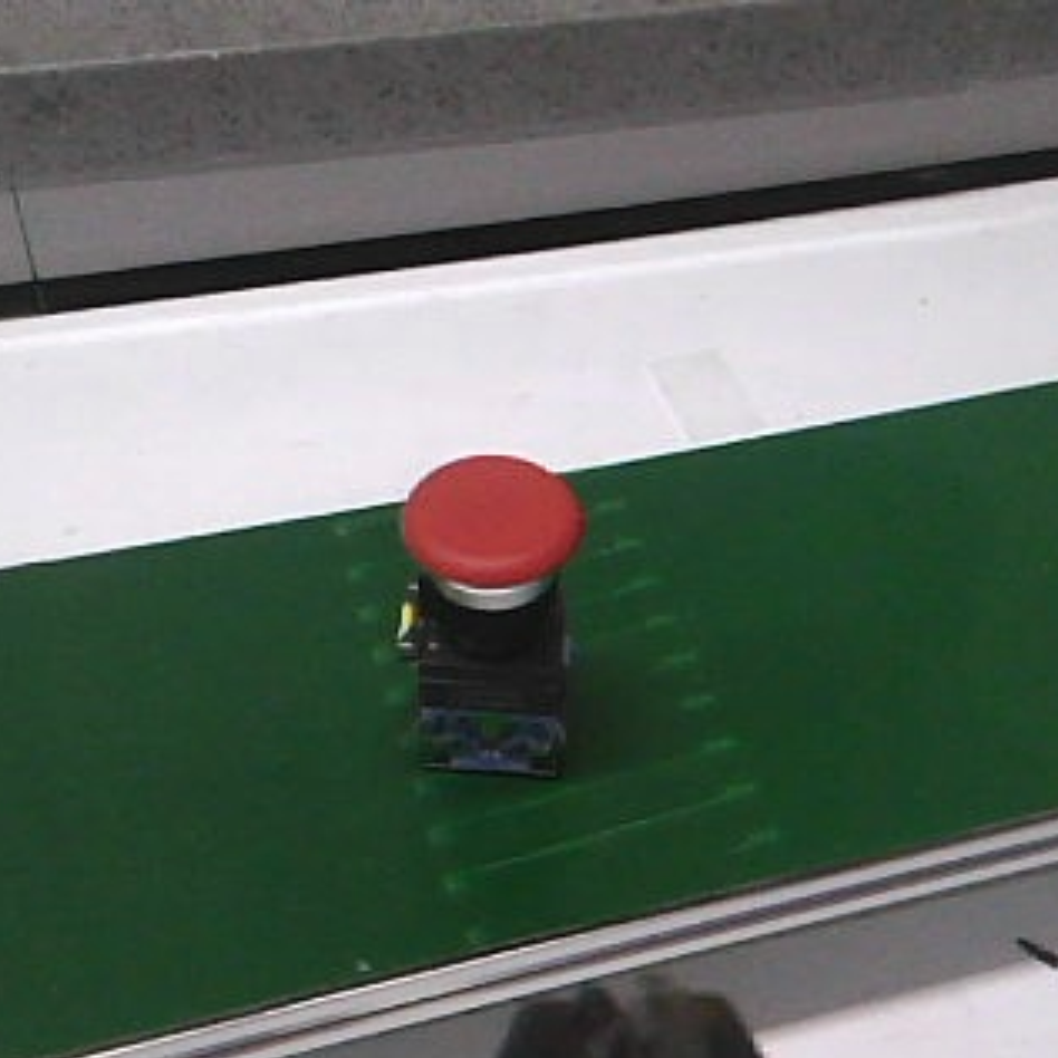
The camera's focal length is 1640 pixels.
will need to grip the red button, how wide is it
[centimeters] 3.8
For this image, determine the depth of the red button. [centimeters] 34.1
